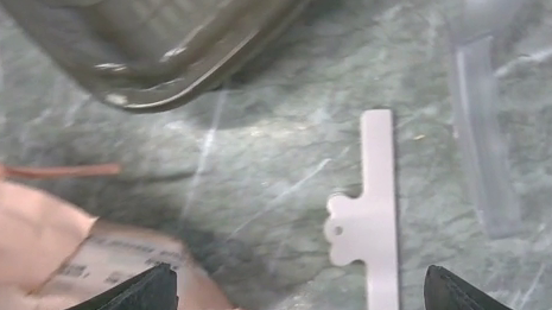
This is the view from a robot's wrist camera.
Is the white clip lost if only the left half of the frame is kept?
yes
Is the strip of image to the left of the white clip wider than the strip to its right?
yes
